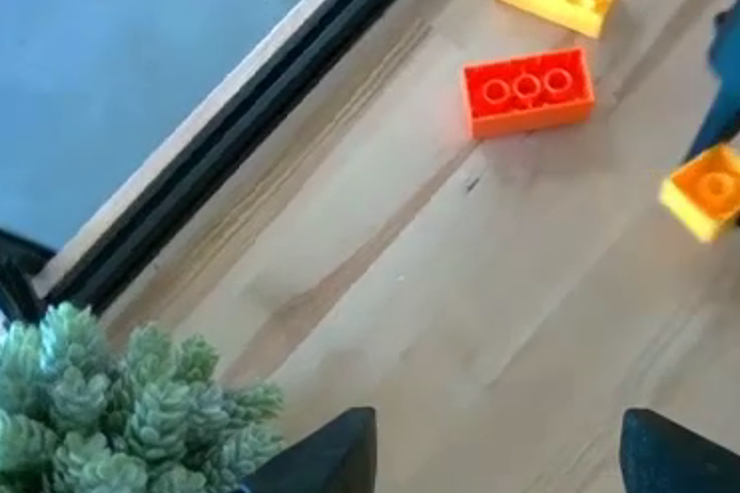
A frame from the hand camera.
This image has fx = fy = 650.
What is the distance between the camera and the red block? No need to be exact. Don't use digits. thirty-four centimetres
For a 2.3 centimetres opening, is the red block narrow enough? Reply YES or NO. NO
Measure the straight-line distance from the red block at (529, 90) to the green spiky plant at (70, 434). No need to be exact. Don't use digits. twenty-six centimetres
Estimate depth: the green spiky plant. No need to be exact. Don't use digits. twenty-one centimetres
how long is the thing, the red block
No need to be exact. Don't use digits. seven centimetres
